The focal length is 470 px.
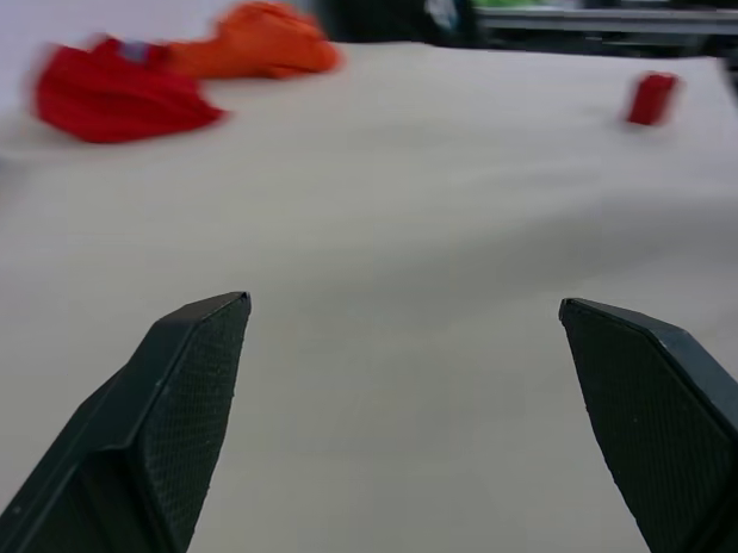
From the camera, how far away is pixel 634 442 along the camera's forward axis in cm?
7.4

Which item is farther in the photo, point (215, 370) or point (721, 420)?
point (215, 370)

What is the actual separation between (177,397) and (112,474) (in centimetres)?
1.2

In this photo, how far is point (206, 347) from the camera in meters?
0.077

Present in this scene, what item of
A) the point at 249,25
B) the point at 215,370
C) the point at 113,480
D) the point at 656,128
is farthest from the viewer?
the point at 249,25

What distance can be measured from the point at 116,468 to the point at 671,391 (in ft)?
0.248

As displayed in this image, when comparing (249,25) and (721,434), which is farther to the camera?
(249,25)

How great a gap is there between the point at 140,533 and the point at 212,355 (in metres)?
0.028

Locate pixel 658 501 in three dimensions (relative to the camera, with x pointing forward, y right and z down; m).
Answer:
(0.068, 0.043, 0.033)

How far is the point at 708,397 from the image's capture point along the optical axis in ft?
0.203

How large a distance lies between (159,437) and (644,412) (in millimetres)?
72

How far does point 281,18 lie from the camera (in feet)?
2.222

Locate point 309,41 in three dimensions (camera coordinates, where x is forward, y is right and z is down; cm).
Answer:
(70.1, -8.9, -35.2)

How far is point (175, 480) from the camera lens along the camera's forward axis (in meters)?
0.065

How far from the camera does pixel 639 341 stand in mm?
75

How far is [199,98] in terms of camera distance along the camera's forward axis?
0.526 meters

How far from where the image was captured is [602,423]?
8.3cm

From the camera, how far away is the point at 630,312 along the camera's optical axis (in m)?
0.088

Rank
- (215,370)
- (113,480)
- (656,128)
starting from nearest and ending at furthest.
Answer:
(113,480) < (215,370) < (656,128)

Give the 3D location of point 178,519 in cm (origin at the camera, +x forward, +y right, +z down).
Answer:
(6.6, -2.7, 3.4)

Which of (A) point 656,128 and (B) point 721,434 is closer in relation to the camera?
(B) point 721,434

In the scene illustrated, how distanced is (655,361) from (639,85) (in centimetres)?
48.7
